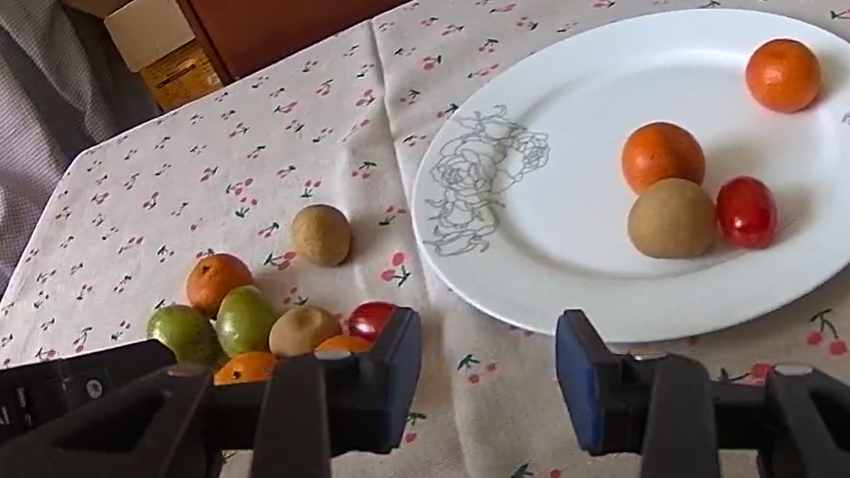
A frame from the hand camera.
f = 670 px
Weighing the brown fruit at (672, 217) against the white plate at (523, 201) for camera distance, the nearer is the brown fruit.
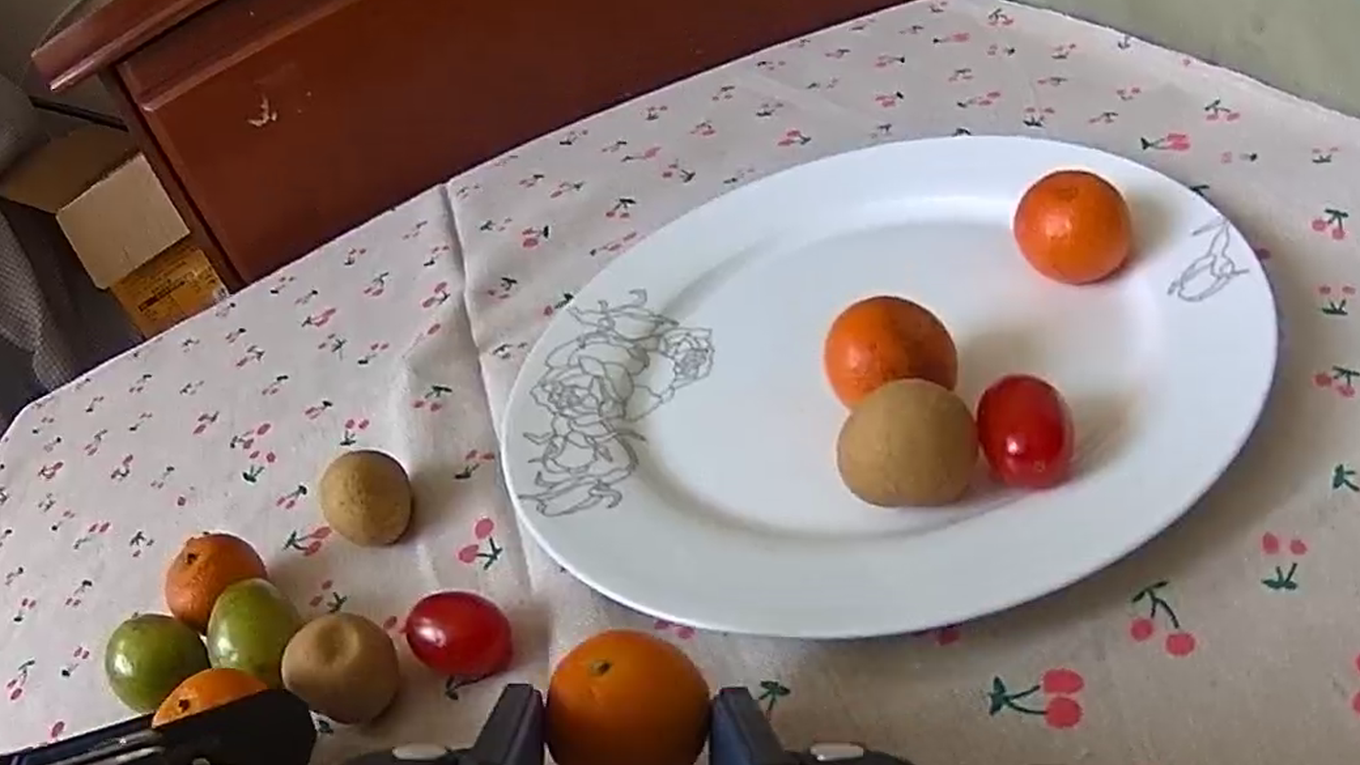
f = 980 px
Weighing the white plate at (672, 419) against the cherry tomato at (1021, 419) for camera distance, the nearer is the cherry tomato.
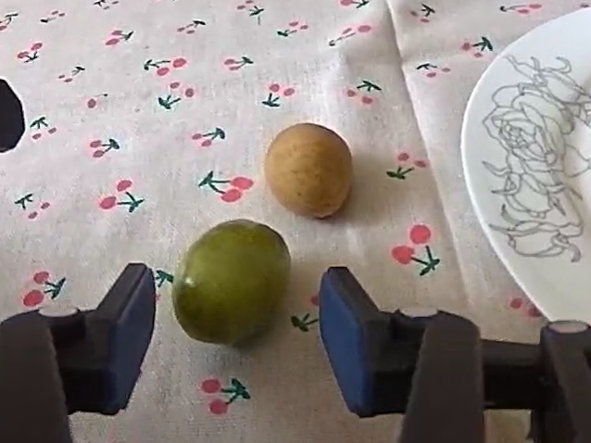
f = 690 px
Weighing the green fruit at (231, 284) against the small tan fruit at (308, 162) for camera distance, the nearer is the green fruit.
